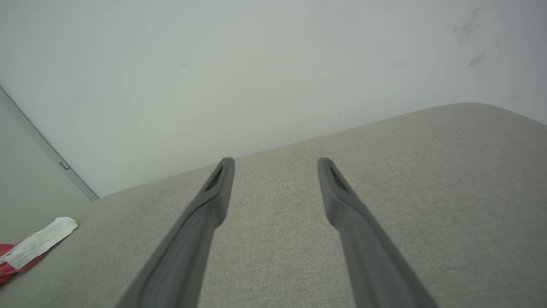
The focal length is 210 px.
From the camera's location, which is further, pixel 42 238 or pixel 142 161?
pixel 142 161

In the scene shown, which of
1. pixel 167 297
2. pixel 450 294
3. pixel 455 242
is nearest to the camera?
pixel 167 297

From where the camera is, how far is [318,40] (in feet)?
1.73

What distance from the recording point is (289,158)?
419 mm

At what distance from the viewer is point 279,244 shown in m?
0.25

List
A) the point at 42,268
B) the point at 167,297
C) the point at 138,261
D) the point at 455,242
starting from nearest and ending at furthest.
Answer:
the point at 167,297 < the point at 455,242 < the point at 138,261 < the point at 42,268

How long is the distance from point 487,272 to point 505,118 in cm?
29.8

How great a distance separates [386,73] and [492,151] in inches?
13.76

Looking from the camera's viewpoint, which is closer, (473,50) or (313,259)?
(313,259)

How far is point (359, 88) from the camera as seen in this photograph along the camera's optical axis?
0.57 metres

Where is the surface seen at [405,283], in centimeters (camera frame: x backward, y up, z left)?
(-5.3, -3.4, -3.5)

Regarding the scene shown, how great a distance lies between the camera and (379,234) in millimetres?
66

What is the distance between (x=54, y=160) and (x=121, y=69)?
0.50 m

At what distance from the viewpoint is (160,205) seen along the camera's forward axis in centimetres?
42.4

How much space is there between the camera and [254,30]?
0.53 m

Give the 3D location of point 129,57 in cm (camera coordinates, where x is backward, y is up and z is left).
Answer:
(-58.8, 27.2, 41.1)

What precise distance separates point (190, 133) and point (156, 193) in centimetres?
25.6

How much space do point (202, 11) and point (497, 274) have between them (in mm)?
686

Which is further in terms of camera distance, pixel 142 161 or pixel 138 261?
pixel 142 161

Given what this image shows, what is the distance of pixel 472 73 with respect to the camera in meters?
0.53

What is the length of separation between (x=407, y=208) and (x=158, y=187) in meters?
0.52

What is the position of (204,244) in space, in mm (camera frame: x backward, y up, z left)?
(-71, -32, 24)

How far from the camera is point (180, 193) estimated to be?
0.44m
